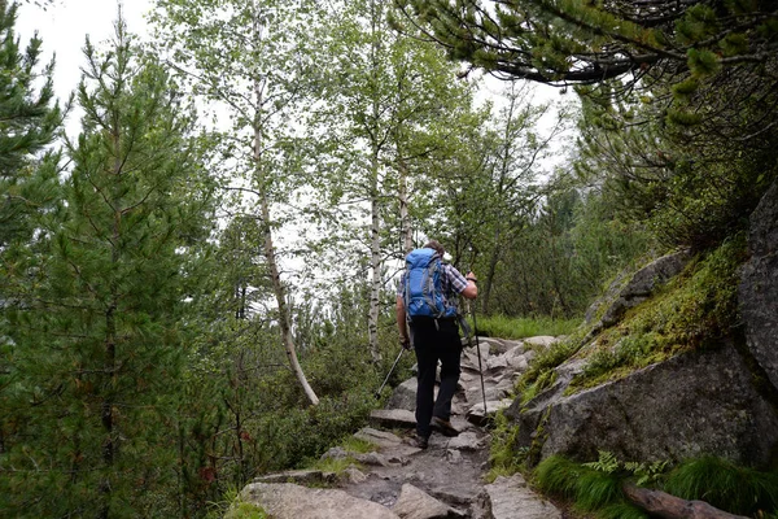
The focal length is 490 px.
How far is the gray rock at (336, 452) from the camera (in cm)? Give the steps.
Endpoints: (322, 454), (351, 453)
Physical size ≈ 33.1 cm
Size in the image = √((351 - 322)² + (454 - 453)²) = 29 px
Distance = focal length × physical size / size in the image = 490 × 33.1 / 29 = 559.3 cm
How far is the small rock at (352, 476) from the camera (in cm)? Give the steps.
Endpoints: (340, 476), (367, 476)
Physical size ≈ 26.8 cm
Size in the image = 367 - 340 = 27 px
Distance = focal length × physical size / size in the image = 490 × 26.8 / 27 = 486.4 cm
